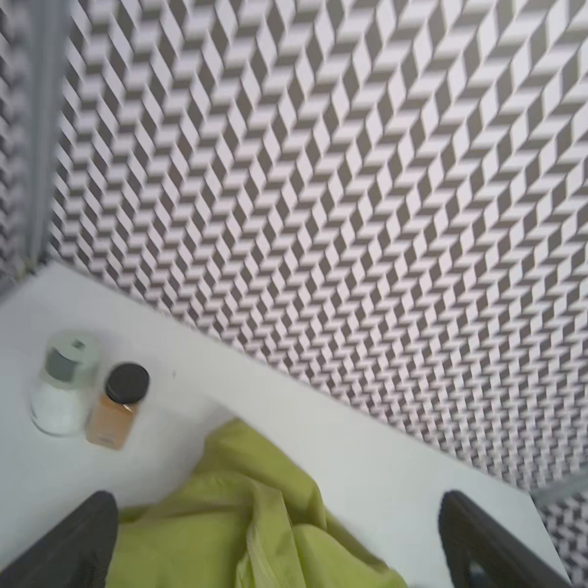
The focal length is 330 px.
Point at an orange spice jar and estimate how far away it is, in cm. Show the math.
Pixel: (115, 411)
Opposite edges: (100, 397), (137, 413)
Size in pixels = √((137 − 100)² + (413 − 397)²) = 40 px
Physical size ≈ 4.1 cm
Depth = focal length × physical size / size in pixels = 330 × 4.1 / 40 = 33.8 cm
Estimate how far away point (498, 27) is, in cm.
34.4
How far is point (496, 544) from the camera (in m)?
0.070
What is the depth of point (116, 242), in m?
0.539
